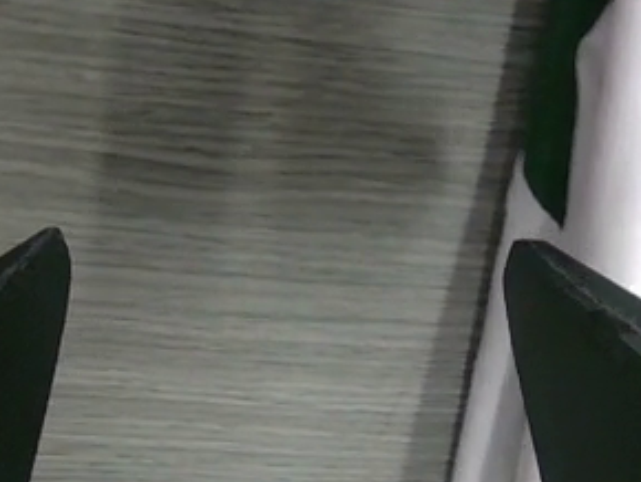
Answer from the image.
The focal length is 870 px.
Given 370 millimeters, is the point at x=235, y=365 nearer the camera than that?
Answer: yes
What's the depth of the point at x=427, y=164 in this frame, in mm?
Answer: around 170 millimeters
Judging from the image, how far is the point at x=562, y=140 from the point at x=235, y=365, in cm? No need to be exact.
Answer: around 8 centimeters
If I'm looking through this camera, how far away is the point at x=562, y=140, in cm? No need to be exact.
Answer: around 16 centimeters
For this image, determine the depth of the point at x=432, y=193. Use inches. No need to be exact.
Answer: around 7 inches
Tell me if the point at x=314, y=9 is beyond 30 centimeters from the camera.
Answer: no
